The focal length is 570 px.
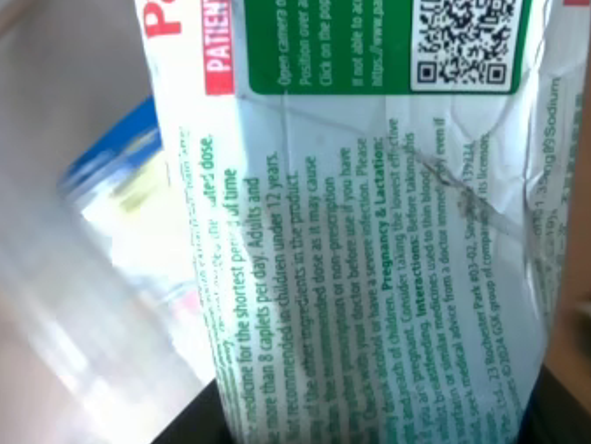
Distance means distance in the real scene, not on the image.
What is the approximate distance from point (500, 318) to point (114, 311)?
347 millimetres

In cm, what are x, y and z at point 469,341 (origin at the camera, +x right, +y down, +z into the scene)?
(2.1, 1.5, 6.8)

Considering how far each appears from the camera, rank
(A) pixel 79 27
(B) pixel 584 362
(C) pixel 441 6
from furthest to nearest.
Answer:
(A) pixel 79 27, (B) pixel 584 362, (C) pixel 441 6

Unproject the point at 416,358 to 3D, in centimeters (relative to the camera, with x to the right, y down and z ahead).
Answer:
(1.5, 1.6, 6.8)

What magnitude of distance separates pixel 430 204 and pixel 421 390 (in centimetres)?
2.2

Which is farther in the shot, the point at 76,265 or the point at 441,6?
the point at 76,265

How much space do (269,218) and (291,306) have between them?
0.034 ft

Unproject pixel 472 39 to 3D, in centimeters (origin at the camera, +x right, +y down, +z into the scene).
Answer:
(2.1, -2.2, 6.4)

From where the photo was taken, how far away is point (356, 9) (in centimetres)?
6.3

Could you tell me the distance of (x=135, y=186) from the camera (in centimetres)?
34.4

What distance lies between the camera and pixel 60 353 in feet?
1.293

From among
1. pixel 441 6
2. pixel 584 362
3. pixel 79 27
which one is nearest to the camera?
pixel 441 6

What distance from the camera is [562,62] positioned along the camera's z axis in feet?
0.214

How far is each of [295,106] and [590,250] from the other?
1.002 ft

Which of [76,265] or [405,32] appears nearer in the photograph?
[405,32]

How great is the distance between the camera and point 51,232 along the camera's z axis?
0.394m

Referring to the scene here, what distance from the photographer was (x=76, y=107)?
1.270 ft

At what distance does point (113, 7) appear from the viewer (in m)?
0.379

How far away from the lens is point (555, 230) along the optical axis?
0.225 feet

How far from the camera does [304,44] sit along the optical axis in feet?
0.210

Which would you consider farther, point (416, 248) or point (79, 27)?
point (79, 27)

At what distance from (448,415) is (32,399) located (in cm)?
39.0
